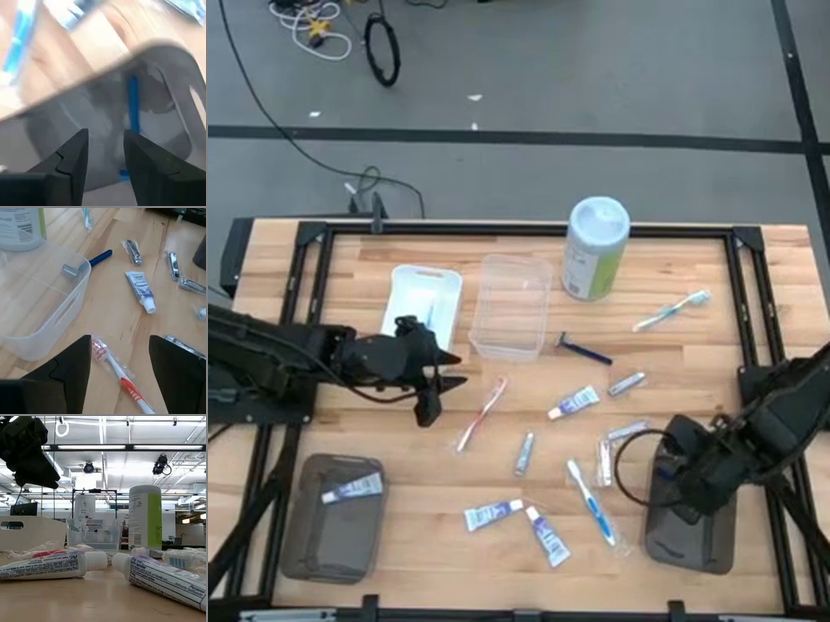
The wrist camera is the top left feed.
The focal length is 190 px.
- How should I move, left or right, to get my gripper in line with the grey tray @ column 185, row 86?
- right
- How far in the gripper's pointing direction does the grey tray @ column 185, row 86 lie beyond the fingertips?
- approximately 87 millimetres
